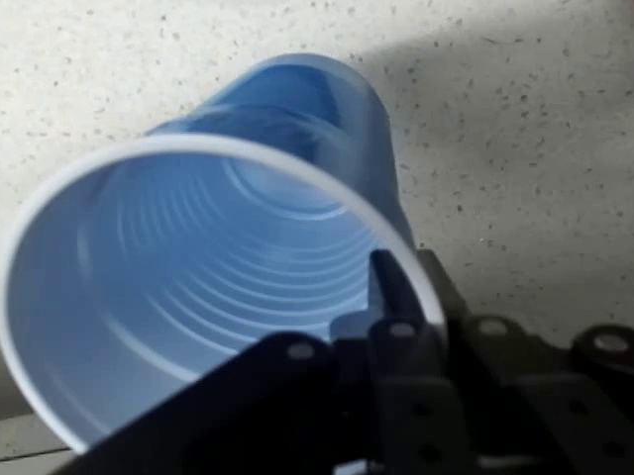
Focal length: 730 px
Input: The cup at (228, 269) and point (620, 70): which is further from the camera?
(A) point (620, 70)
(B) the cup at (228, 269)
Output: (A) point (620, 70)
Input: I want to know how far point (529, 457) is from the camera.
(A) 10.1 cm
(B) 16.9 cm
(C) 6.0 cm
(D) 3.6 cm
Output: (A) 10.1 cm
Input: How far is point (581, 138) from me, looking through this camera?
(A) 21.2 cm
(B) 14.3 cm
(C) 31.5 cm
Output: (C) 31.5 cm
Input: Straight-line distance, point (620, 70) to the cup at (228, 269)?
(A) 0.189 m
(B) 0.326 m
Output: (A) 0.189 m
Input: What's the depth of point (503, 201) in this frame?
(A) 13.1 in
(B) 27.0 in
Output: (A) 13.1 in
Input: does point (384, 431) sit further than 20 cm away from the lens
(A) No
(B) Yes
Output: (A) No
